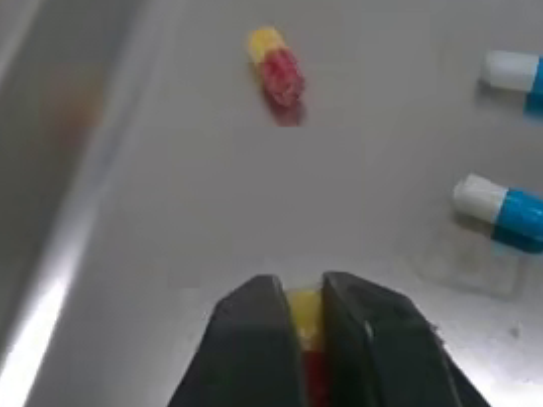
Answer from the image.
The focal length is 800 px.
Query: What is the direct line distance between the spot at (356, 174) and the spot at (509, 131)? Use centimeters. Digits only.
Result: 3.4
Query: What is the direct line distance between the spot at (214, 71) and the spot at (49, 248)? Use centimeters. Digits only.
Result: 5.7
Query: What is the direct line distance between the spot at (479, 180) and the spot at (297, 49)? Use centimeters. Digits only.
Result: 5.7
Query: Tell me whether the spot at (297, 49) is closer to the camera than the spot at (481, 204). Answer yes or no.
Result: no
Query: How far does the camera sit from the spot at (356, 174)? Use centimeters. Digits only.
Result: 16.7
Query: Relative to the camera, is the spot at (479, 180) farther off than the spot at (214, 71)? Answer yes or no.
Result: no
Query: What distance is the spot at (49, 248) from the camera at? Use centimeters. Digits only.
Result: 15.9
Query: Range to the spot at (509, 131)? Use centimeters. Digits only.
Result: 17.1
